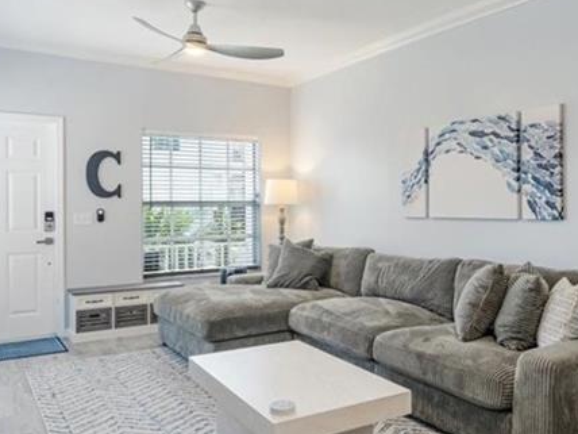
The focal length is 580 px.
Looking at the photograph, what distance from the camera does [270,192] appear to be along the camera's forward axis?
636cm

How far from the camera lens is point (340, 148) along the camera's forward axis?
595cm

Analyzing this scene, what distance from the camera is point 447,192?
4.43m

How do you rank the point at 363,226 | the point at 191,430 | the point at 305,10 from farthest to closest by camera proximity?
the point at 363,226
the point at 305,10
the point at 191,430

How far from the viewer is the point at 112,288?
5.69 meters

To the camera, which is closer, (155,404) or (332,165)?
(155,404)

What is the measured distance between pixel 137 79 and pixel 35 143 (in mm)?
1119

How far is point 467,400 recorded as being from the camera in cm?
285

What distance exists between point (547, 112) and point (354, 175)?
2390 mm

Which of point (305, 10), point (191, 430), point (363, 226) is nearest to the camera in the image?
point (191, 430)

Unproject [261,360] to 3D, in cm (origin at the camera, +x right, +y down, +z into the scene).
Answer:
(-12, 76, 316)

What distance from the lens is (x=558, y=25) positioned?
11.7ft

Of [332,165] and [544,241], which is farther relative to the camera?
[332,165]

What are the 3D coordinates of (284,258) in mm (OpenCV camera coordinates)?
(-2, 383, 5407)

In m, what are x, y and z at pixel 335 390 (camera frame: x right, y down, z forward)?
(0.23, 0.78, 2.62)

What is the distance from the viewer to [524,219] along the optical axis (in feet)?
12.4

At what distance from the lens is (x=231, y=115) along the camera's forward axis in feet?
21.5

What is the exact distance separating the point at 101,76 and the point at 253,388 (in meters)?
4.20

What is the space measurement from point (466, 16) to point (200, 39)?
6.62 feet

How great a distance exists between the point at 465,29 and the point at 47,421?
387cm

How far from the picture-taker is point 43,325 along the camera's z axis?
579 centimetres

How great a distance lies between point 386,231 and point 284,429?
3.19 meters

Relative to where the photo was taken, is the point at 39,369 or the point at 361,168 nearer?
the point at 39,369
